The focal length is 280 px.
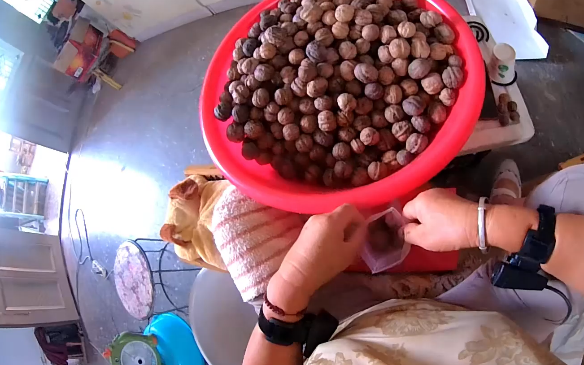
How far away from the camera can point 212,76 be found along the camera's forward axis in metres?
0.540

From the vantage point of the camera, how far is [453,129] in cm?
35.3

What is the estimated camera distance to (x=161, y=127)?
130.0 cm

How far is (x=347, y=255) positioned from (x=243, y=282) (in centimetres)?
19.6

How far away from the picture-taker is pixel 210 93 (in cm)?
53.3

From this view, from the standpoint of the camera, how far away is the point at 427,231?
0.282 meters

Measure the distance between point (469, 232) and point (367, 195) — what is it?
5.94 inches

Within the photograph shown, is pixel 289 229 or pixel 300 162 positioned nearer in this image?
pixel 289 229

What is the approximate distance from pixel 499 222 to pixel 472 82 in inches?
9.81

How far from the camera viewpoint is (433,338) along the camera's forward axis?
0.231 metres

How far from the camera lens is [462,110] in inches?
13.95

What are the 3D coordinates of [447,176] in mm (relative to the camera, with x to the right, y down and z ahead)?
(440, -17, 701)

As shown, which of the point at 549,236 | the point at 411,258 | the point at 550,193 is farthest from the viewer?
the point at 411,258

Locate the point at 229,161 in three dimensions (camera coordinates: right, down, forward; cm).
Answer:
(-11.1, -3.7, 48.1)

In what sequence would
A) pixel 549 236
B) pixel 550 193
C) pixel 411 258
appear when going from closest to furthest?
pixel 549 236 → pixel 550 193 → pixel 411 258

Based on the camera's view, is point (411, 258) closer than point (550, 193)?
No

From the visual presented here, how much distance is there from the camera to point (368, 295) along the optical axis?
46.4 centimetres

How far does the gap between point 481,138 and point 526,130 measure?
0.121 m

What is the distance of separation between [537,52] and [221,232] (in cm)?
116.2

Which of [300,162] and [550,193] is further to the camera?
[300,162]

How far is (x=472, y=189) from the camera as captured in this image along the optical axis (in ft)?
2.057

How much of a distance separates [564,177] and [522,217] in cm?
15.1

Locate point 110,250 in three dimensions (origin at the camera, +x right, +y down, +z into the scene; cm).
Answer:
(-118.0, 41.2, 144.6)
